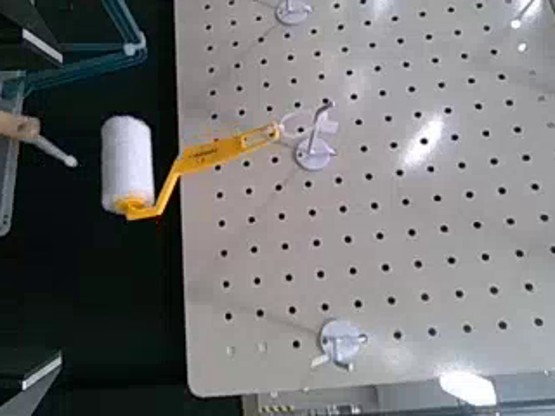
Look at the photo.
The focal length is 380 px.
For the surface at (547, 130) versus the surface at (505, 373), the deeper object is the surface at (547, 130).
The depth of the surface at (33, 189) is 15.6 in.
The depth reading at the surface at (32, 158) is 16.0 in.
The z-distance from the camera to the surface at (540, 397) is 12.4 in.
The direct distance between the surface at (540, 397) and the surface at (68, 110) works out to 21.2 in.
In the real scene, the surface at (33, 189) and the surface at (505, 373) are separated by 19.3 in, point to point.
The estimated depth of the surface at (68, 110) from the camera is 16.6 in.
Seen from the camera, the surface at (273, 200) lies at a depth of 14.3 in.
